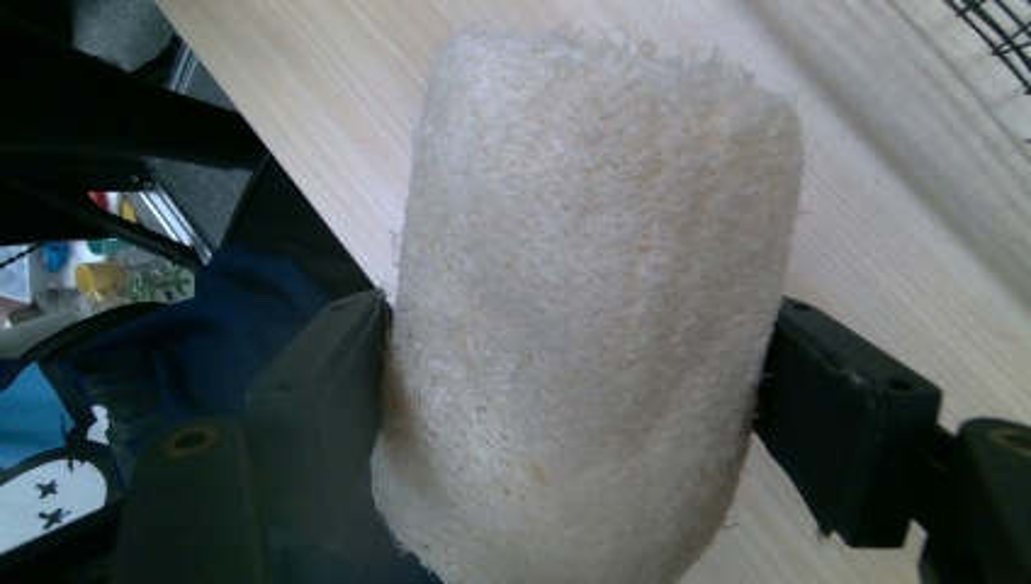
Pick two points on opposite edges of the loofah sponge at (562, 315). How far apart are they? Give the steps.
Real size ≈ 5.4 cm
Edges: (400, 293), (764, 343)
Size in the image = √((764 - 400)² + (343 - 293)²) = 367 px
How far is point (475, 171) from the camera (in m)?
0.067
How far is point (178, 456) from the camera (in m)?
0.060
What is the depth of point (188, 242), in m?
1.313
